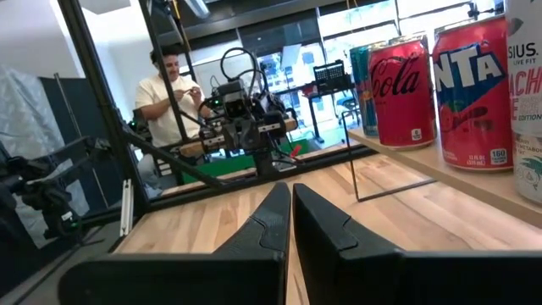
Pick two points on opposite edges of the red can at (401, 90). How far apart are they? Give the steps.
Real size ≈ 11.8 cm
Edge pixels: (397, 44), (408, 147)
Size in pixels = sqrt((408 - 397)^2 + (147 - 44)^2) = 104 px
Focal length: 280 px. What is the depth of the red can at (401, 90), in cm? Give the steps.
Distance = focal length * real size / size in pixels = 280 * 11.8 / 104 = 31.8 cm
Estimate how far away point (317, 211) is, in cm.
8.0
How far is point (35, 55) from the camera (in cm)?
304.9
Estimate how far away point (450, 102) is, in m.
0.230
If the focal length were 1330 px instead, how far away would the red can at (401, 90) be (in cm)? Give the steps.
Distance = focal length * real size / size in pixels = 1330 * 11.8 / 104 = 150.9 cm
